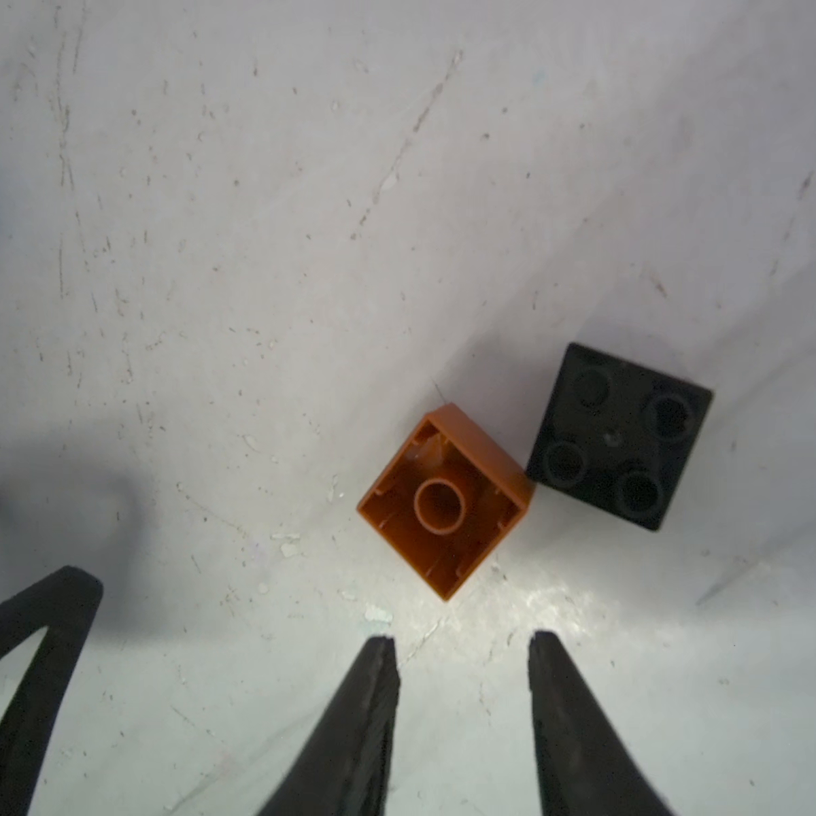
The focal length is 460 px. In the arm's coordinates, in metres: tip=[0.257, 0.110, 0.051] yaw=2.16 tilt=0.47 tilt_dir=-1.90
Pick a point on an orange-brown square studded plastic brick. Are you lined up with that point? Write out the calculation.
Orange-brown square studded plastic brick: at (449, 497)
Spot straight below the gripper: (502, 572)
Error right in the image ≈ -0.010 m
Error up in the image ≈ 0.025 m
Image right, in the arm's axes = (cos(yaw), sin(yaw)) = (cos(2.16), sin(2.16)) = (-0.556, 0.831)
Image up, in the arm's axes = (-sin(yaw), cos(yaw)) = (-0.831, -0.556)
Move = error right · image right + error up · image up = -0.010 · (-0.556, 0.831) + 0.025 · (-0.831, -0.556) = (-0.015, -0.022) m
New position = tip + move = (0.257, 0.110) + (-0.015, -0.022) = (0.242, 0.088) m
Distance to move = √((-0.015)² + (-0.022)²) = 0.027 m
Lined up (within 0.02 m)? 0.027 ≥ 0.02, so no
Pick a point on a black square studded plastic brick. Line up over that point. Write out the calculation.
Black square studded plastic brick: at (622, 420)
Spot straight below the gripper: (502, 572)
Error right in the image ≈ 0.031 m
Error up in the image ≈ 0.046 m
Image right, in the arm's axes = (cos(yaw), sin(yaw)) = (cos(2.16), sin(2.16)) = (-0.556, 0.831)
Image up, in the arm's axes = (-sin(yaw), cos(yaw)) = (-0.831, -0.556)
Move = error right · image right + error up · image up = 0.031 · (-0.556, 0.831) + 0.046 · (-0.831, -0.556) = (-0.055, 0.000) m
New position = tip + move = (0.257, 0.110) + (-0.055, 0.000) = (0.202, 0.110) m
Distance to move = √((-0.055)² + 0.000²) = 0.055 m
Lined up before moving (within 0.02 m)? 0.055 ≥ 0.02, so no
